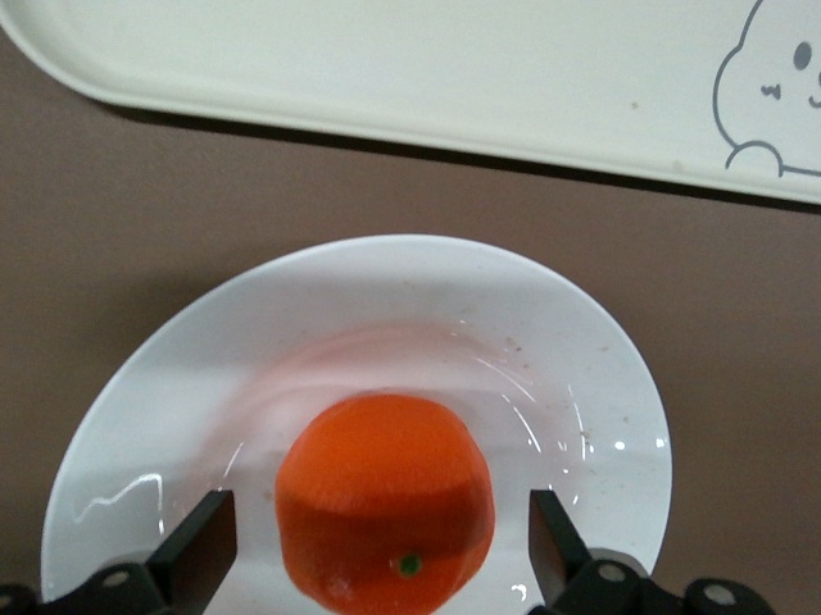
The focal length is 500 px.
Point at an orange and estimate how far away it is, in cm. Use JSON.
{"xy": [385, 492], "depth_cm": 14.5}
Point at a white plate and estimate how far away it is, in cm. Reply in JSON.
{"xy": [385, 264], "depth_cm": 16.0}
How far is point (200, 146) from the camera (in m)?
0.164
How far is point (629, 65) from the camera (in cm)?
19.1
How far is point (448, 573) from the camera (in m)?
0.147
